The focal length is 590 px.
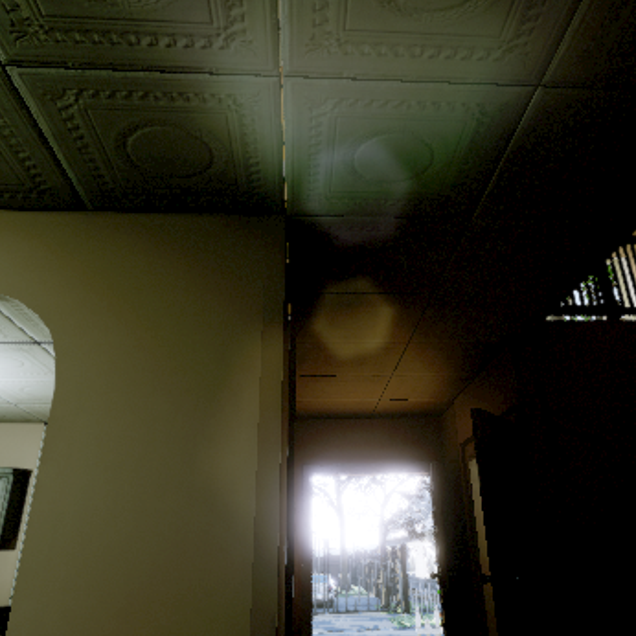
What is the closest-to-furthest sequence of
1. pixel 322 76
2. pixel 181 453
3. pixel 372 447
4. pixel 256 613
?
pixel 322 76 < pixel 256 613 < pixel 181 453 < pixel 372 447

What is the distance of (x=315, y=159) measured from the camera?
8.63 ft

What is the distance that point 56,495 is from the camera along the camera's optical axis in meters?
2.57

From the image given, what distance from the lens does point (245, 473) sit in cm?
261

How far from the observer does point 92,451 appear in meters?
2.63

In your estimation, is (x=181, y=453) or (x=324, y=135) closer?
(x=324, y=135)

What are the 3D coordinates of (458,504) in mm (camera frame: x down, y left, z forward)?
(2100, -1619, 6844)

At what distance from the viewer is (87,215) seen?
3051 mm

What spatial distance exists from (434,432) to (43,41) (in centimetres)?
658

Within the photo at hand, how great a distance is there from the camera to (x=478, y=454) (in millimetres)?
4211

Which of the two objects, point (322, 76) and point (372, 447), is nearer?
point (322, 76)

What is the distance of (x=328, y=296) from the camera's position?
13.4ft

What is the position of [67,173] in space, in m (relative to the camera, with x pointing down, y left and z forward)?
(-0.68, 1.16, 2.77)

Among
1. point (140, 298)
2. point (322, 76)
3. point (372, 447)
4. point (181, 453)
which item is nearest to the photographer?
point (322, 76)

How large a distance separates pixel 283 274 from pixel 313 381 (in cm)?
322

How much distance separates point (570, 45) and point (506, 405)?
11.8ft

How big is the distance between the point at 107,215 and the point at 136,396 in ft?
3.18

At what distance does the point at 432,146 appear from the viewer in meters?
2.54

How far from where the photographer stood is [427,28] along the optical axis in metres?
1.94

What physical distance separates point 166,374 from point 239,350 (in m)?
0.34

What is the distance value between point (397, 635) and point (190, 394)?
787 inches

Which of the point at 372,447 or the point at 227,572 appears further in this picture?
the point at 372,447

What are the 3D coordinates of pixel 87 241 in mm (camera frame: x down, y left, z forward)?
(-393, 1147, 2997)
